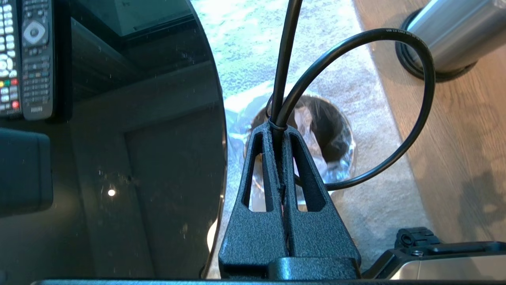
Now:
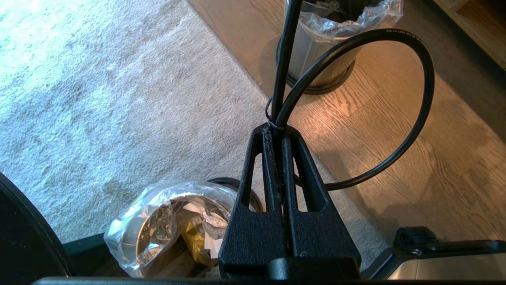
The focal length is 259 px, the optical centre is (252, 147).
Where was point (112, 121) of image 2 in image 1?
[221, 30]
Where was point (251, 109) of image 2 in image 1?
[356, 69]
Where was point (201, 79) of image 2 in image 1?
[318, 24]
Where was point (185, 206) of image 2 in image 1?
[293, 113]
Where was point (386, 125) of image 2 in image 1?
[482, 135]
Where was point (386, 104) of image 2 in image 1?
[489, 115]
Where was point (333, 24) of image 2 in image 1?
out of view
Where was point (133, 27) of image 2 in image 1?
out of view
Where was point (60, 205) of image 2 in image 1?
hidden
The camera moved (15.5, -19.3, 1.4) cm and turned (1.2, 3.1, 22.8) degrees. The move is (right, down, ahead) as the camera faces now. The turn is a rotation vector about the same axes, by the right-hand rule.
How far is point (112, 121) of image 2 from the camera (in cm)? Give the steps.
Same point in image 1: (221, 30)
Lens distortion: small
Without the rotation = (221, 30) rotated by (-1.2, -3.1, -22.8) degrees = (165, 59)
Disparity in y = 59 - 121 = -62 px
Pixels from centre = 59 - 147 = -88 px
Depth = (focal length * move down - pixels from centre * move ahead) / disparity = (259 * (-19.3) - (-88) * 1.4) / (-62) = (-4998.7 - (-123.2)) / (-62) = -4875.5 / (-62) = 78.6 cm
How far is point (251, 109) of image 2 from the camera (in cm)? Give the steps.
Same point in image 1: (356, 69)
Lens distortion: small
Without the rotation = (356, 69) rotated by (-1.2, -3.1, -22.8) degrees = (304, 45)
Disparity in y = 45 - 109 = -64 px
Pixels from centre = 45 - 147 = -102 px
Depth = (focal length * move down - pixels from centre * move ahead) / disparity = (259 * (-19.3) - (-102) * 1.4) / (-64) = (-4998.7 - (-142.8)) / (-64) = -4855.9 / (-64) = 75.9 cm
